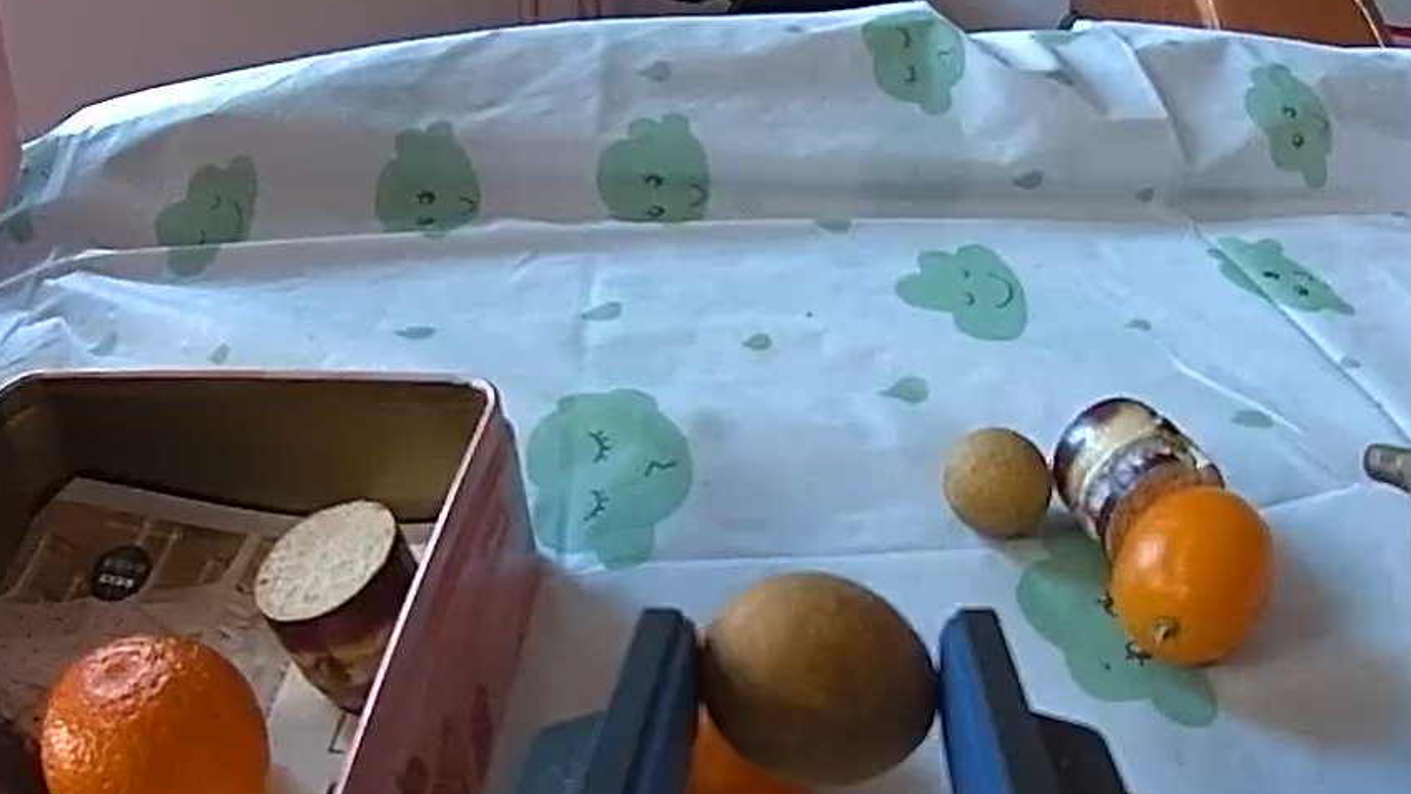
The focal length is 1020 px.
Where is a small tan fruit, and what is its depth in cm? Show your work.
Position in the image: (994, 478)
Endpoints: (944, 465), (1052, 502)
Size in pixels = sqrt((1052 - 944)^2 + (502 - 465)^2) = 114 px
True size ≈ 2.7 cm
Distance from the camera = focal length * true size / size in pixels = 1020 * 2.7 / 114 = 24.2 cm
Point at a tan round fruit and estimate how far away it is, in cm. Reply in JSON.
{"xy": [817, 676], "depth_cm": 11.1}
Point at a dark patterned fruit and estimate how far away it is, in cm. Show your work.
Position in the image: (1132, 463)
Endpoints: (1065, 510), (1178, 428)
Size in pixels = sqrt((1178 - 1065)^2 + (510 - 428)^2) = 140 px
True size ≈ 3.3 cm
Distance from the camera = focal length * true size / size in pixels = 1020 * 3.3 / 140 = 24.0 cm
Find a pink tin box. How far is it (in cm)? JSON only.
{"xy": [443, 561], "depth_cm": 17.0}
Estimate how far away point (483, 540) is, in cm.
18.8
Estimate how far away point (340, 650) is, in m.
0.17
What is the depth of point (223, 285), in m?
0.34
